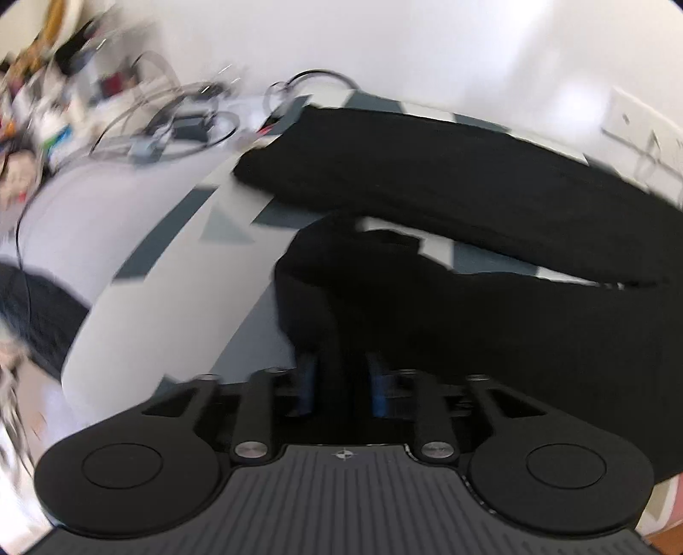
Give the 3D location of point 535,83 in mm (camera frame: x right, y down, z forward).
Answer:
(321, -328, 384)

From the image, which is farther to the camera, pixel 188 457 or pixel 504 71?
pixel 504 71

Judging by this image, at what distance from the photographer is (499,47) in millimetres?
363

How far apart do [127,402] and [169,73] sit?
663mm

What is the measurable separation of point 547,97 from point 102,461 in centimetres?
63.3

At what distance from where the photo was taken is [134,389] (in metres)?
0.193

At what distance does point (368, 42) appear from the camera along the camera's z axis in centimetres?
42.6

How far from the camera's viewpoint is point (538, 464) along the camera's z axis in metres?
0.048

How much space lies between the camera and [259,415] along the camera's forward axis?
72 millimetres

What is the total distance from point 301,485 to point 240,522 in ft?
0.047

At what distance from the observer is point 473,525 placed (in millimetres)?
37

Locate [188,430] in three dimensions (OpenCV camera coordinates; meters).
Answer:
(-0.036, 0.035, 0.061)

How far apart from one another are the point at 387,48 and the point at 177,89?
1.484ft

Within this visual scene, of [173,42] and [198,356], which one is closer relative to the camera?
[198,356]

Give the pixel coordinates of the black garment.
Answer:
(448, 179)

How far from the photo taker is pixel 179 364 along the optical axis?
0.685 ft

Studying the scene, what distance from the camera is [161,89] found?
1.699 ft

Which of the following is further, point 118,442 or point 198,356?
point 198,356
